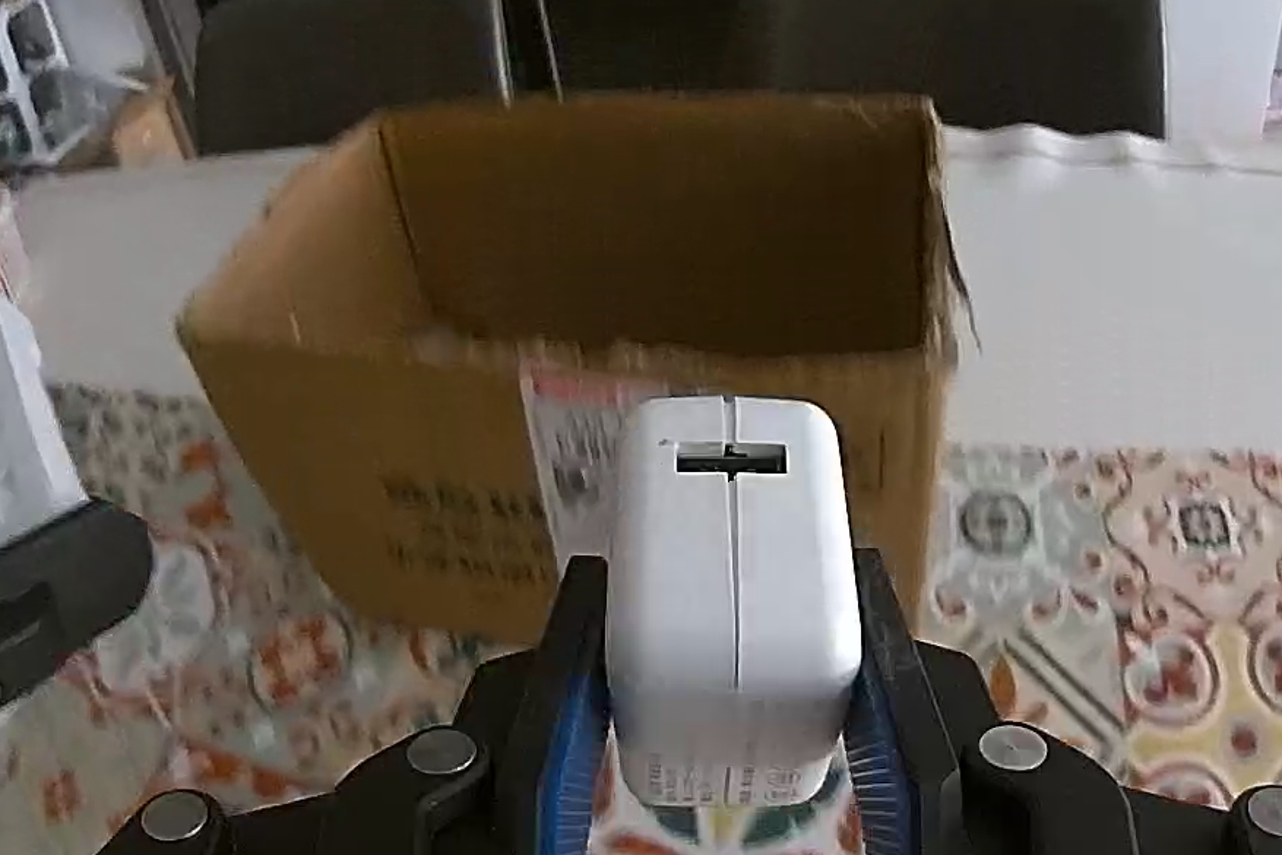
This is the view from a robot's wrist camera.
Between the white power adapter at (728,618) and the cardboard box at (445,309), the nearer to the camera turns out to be the white power adapter.
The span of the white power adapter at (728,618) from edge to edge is 2.8 centimetres.
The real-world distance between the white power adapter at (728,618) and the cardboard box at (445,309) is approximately 34.0 centimetres.
